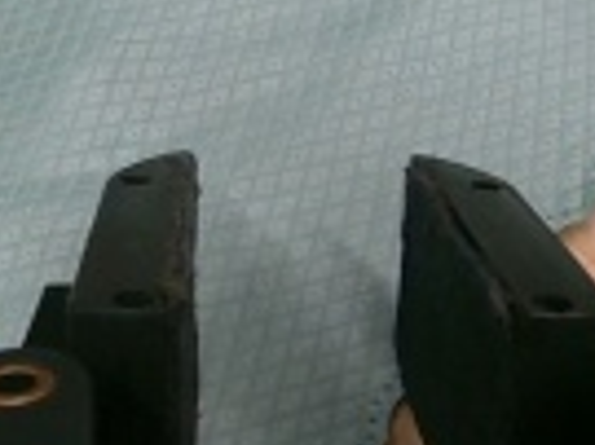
[INFO] range to the spot at pixel (345, 59) (millimetres): 131
[INFO] distance the spot at pixel (143, 112) to the spot at pixel (345, 59) (millimetres): 29
[INFO] closest to lens, the spot at pixel (143, 112) or the spot at pixel (143, 341): spot at pixel (143, 341)
[INFO] the spot at pixel (6, 416) camera range (millimetres): 64
[INFO] camera-nearest of the spot at pixel (231, 398) and the spot at pixel (262, 2): spot at pixel (231, 398)
[INFO] the spot at pixel (262, 2) / the spot at pixel (6, 416) distance (millimetres): 86
[INFO] 3D distance between the spot at pixel (323, 416) and the spot at pixel (143, 341) (millimetres): 42
[INFO] estimated depth of the spot at pixel (323, 416) (millimetres): 108
